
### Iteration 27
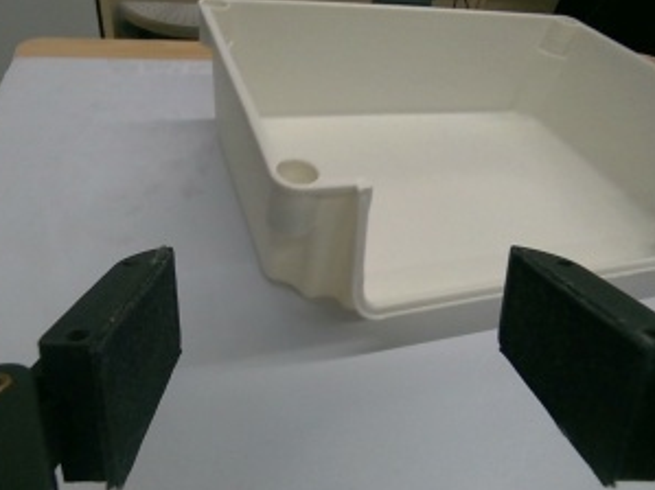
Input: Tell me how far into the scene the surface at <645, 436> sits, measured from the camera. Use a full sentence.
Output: Looking through the camera, the surface at <645, 436> is about 7 centimeters away.
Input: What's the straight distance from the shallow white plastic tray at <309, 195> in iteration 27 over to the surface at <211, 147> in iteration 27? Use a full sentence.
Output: The direct distance between the shallow white plastic tray at <309, 195> in iteration 27 and the surface at <211, 147> in iteration 27 works out to 17 centimeters.
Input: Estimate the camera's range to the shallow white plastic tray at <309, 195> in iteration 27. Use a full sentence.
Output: The shallow white plastic tray at <309, 195> in iteration 27 has a depth from the camera of 17 centimeters.

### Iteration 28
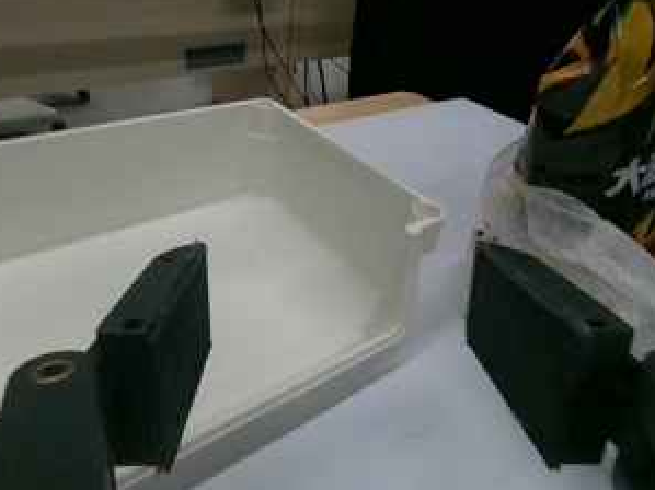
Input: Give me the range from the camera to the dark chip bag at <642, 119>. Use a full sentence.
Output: The distance from the camera to the dark chip bag at <642, 119> is 24 centimeters.

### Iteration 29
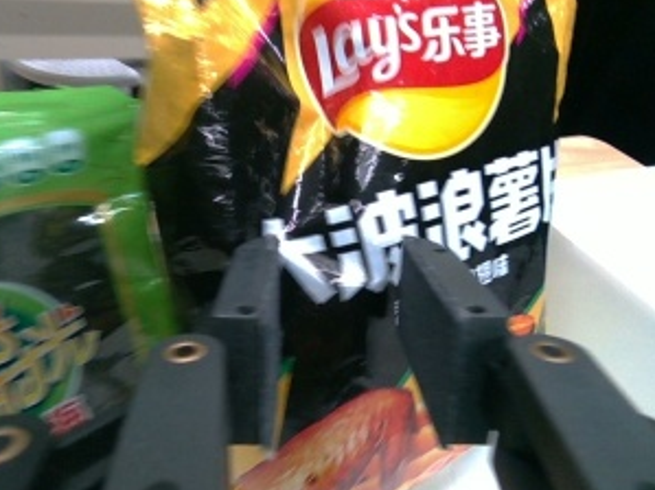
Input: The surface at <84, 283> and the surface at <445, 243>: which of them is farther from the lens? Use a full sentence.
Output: Of the surface at <84, 283> and the surface at <445, 243>, the one sitting further away is the surface at <84, 283>.

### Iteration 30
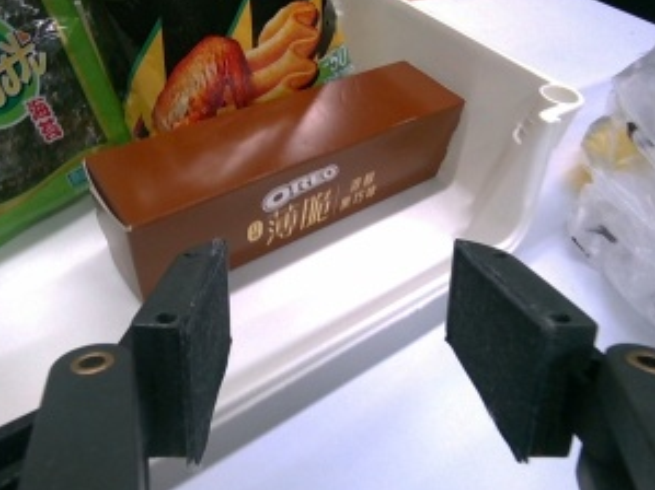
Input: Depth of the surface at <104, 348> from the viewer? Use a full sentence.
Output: From where the picture was taken, the surface at <104, 348> is about 7 centimeters away.
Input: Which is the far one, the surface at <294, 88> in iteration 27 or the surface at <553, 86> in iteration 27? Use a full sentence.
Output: For the surface at <294, 88> in iteration 27 versus the surface at <553, 86> in iteration 27, the deeper object is the surface at <553, 86> in iteration 27.
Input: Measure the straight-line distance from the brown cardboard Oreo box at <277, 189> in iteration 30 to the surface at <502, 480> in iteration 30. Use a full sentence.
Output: The real-world distance between the brown cardboard Oreo box at <277, 189> in iteration 30 and the surface at <502, 480> in iteration 30 is approximately 14 centimeters.
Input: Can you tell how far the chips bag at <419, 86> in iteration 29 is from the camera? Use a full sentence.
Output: The depth of the chips bag at <419, 86> in iteration 29 is 11 centimeters.
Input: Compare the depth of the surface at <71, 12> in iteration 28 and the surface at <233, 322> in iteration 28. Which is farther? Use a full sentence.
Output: Of the surface at <71, 12> in iteration 28 and the surface at <233, 322> in iteration 28, the one farther from the camera is the surface at <71, 12> in iteration 28.
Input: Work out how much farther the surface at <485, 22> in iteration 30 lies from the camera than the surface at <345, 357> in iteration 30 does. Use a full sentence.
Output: The camera's distance to the surface at <485, 22> in iteration 30 is greater than its distance to the surface at <345, 357> in iteration 30 by 28 centimeters.
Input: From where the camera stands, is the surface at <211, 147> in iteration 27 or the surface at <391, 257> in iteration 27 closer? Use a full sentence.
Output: Out of the surface at <211, 147> in iteration 27 and the surface at <391, 257> in iteration 27, closest to the camera is the surface at <391, 257> in iteration 27.
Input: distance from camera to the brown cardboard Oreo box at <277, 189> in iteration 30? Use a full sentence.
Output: The camera is separated from the brown cardboard Oreo box at <277, 189> in iteration 30 by 20 centimeters.
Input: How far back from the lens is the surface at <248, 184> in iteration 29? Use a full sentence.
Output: The estimated depth of the surface at <248, 184> in iteration 29 from the camera is 9 centimeters.
